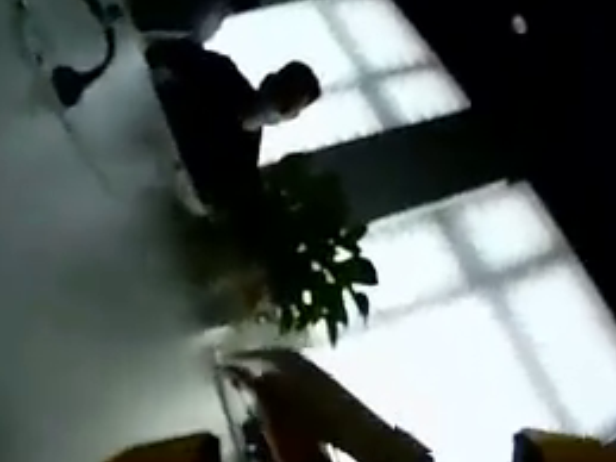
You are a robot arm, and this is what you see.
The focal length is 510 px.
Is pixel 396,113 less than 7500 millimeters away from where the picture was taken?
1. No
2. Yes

2. Yes

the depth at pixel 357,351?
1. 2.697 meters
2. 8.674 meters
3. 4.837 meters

1. 2.697 meters

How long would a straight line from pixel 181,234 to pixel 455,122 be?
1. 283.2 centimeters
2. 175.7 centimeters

1. 283.2 centimeters

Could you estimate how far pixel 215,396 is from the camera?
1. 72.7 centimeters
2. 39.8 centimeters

1. 72.7 centimeters

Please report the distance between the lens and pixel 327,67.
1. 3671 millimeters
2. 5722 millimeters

1. 3671 millimeters

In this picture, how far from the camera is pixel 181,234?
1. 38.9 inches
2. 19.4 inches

1. 38.9 inches

